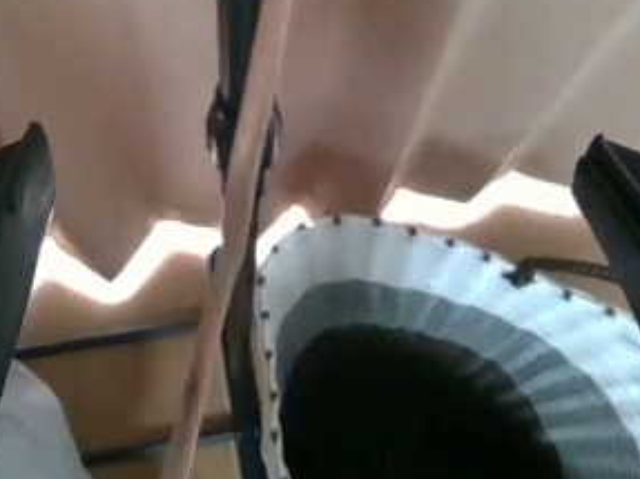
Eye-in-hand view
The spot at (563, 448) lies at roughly 92.9 cm from the camera.
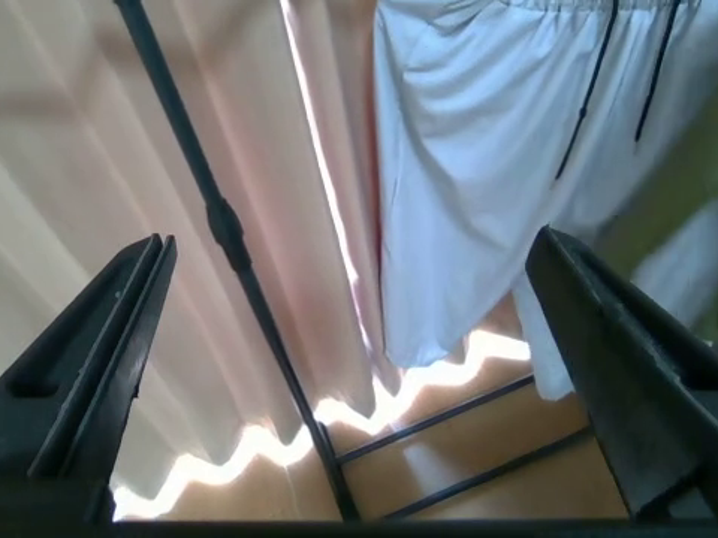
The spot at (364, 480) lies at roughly 115.7 cm from the camera.
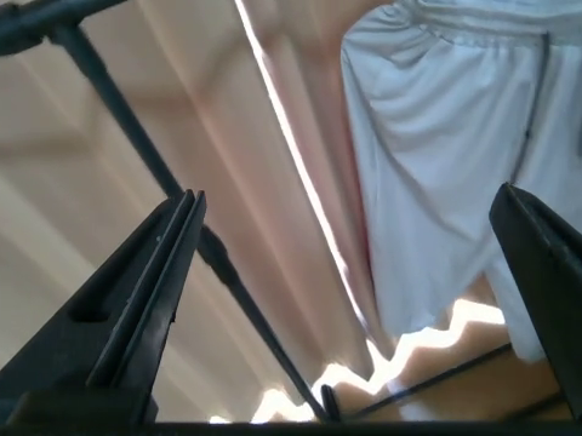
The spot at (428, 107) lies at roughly 53.6 cm from the camera.
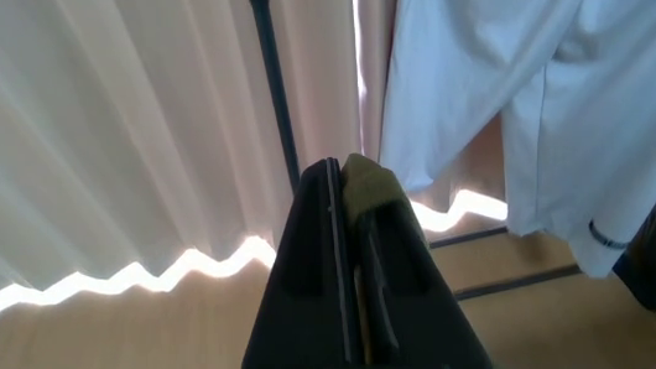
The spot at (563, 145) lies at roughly 72.5 cm from the camera.
